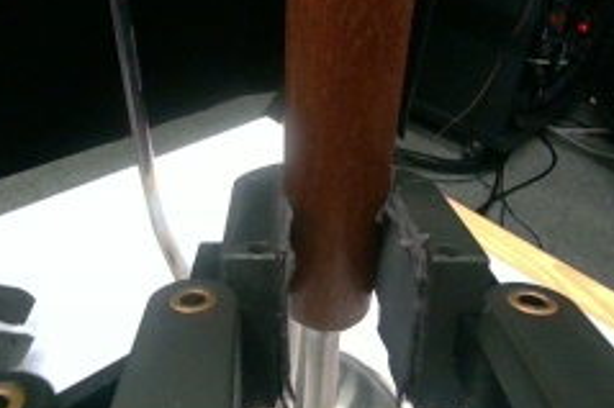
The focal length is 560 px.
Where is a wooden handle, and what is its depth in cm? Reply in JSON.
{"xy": [348, 75], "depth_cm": 7.9}
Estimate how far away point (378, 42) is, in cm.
7.7
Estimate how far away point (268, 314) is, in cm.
7.7
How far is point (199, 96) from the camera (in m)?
1.599
